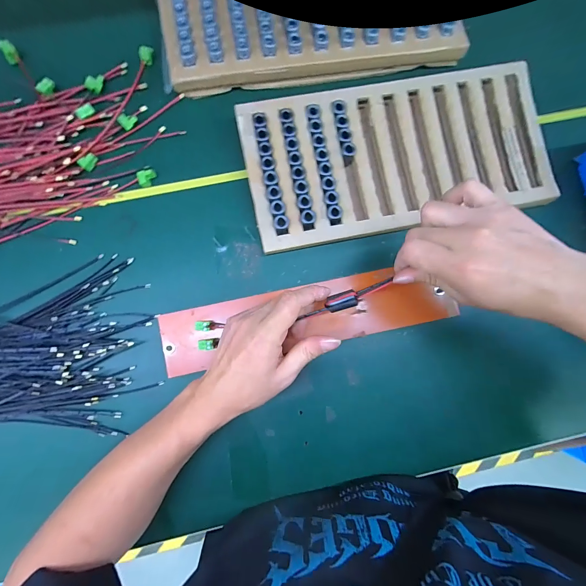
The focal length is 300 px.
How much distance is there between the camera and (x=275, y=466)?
1.144 feet

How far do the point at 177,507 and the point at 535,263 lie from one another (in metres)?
0.415

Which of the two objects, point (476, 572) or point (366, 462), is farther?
point (366, 462)

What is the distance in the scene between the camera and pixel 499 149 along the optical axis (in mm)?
373

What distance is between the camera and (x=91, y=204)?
361 mm

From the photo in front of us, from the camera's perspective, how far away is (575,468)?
0.861 metres

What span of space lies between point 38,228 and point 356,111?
40.2cm

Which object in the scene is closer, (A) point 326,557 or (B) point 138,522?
(A) point 326,557

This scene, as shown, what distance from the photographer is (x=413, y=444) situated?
0.363 meters

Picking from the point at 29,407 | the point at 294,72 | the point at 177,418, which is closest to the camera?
the point at 177,418

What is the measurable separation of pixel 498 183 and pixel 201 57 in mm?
384

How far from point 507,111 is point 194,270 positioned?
1.421ft

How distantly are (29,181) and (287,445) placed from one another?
42.4cm

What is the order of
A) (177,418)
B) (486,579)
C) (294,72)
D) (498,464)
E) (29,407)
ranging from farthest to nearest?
(498,464) → (294,72) → (29,407) → (177,418) → (486,579)

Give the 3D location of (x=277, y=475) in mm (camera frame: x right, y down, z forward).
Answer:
(-18, 211, 348)

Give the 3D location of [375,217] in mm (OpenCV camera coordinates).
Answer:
(97, -88, 351)

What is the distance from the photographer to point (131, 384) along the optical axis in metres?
0.346

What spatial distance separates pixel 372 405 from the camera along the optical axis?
363 mm

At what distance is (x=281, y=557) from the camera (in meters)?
0.239

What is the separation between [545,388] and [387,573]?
0.310m

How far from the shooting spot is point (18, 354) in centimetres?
32.4

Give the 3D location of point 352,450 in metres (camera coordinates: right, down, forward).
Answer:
(0.070, 0.186, 0.355)
